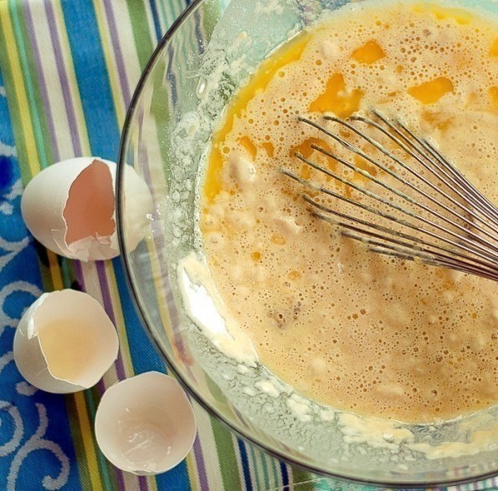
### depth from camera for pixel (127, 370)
19.8 in

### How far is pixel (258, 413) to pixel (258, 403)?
0.3 in

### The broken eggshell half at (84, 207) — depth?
19.0 in

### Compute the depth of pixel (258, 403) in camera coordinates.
18.6 in

